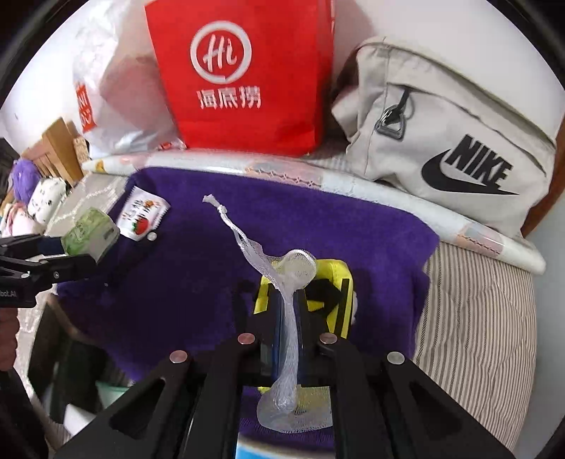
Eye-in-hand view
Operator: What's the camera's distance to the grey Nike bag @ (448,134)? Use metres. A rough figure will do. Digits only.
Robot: 0.16
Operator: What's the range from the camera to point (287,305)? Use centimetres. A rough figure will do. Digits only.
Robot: 10
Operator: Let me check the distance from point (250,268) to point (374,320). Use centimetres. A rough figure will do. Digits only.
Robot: 12
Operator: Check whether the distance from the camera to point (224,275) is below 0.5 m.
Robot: yep
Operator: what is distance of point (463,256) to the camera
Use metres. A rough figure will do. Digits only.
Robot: 0.20
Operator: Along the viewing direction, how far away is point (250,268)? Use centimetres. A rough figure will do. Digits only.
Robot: 19
